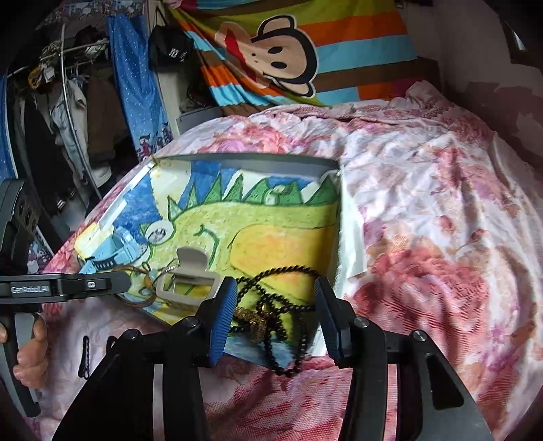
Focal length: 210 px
[INFO] the floral bedspread near [424, 237] distance from lens (millimeters): 202
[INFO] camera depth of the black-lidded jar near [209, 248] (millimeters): black-lidded jar not visible
[INFO] depth at the striped monkey blanket near [288, 61] (millimeters): 1060
